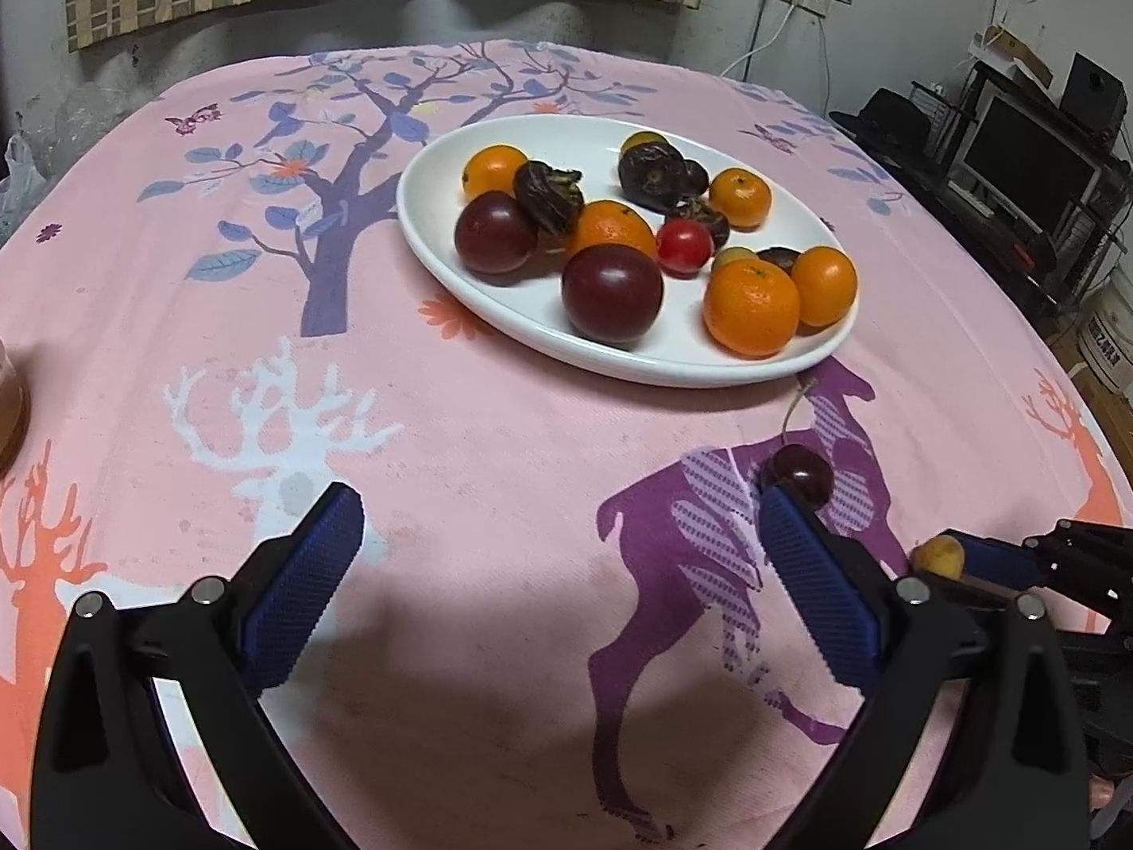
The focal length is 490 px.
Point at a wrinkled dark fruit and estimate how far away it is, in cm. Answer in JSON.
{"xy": [551, 194], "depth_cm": 19.6}
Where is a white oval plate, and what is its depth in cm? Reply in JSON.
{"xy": [533, 133], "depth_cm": 32.2}
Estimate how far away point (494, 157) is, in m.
0.249
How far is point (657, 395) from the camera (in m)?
0.193
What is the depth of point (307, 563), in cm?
8.0
